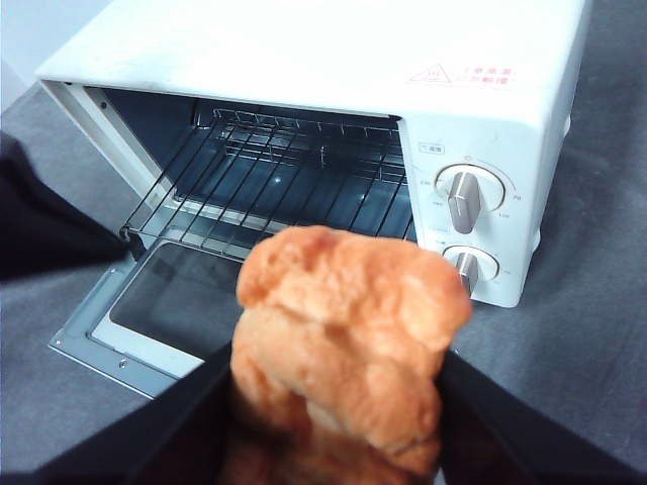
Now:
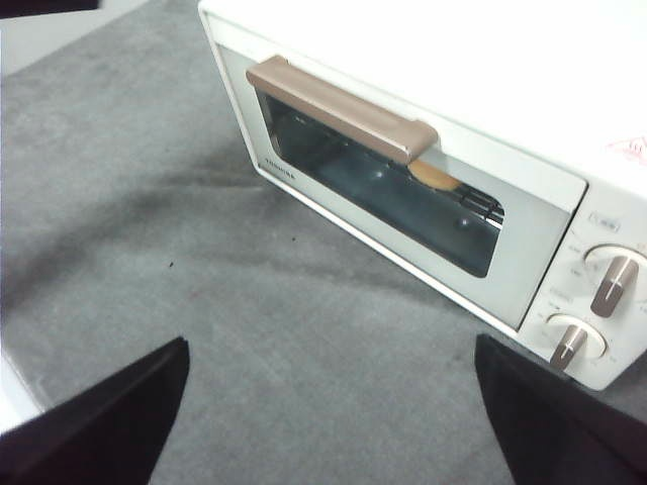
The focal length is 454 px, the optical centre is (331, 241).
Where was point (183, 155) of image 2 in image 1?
hidden
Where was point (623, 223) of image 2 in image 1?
[445, 143]
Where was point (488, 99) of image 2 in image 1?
[305, 76]
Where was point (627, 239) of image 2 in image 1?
[455, 156]
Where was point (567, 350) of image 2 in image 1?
[462, 277]
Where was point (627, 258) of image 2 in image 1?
[462, 172]
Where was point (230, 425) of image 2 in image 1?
hidden
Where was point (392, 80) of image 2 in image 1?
[220, 86]
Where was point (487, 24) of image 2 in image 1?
[294, 14]
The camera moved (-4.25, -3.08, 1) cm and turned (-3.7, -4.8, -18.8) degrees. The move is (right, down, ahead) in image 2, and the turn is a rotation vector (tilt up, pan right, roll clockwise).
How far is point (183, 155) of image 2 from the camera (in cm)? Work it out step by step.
In image 1: hidden, so can't triangulate
Estimated depth: about 55.8 cm
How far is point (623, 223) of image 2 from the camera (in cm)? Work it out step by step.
In image 1: (445, 143)
Lens distortion: small
Without the rotation = (445, 143) rotated by (3.7, 4.8, 18.8) degrees = (519, 160)
Parallax in x = 519 - 623 = -104 px
Pixels from centre = 519 - 331 = 188 px
Depth = (focal length * move right - pixels from centre * move ahead) / parallax = (454 * (-4.25) - 188 * 1) / (-104) = (-1929.5 - 188) / (-104) = -2117.5 / (-104) = 20.4 cm
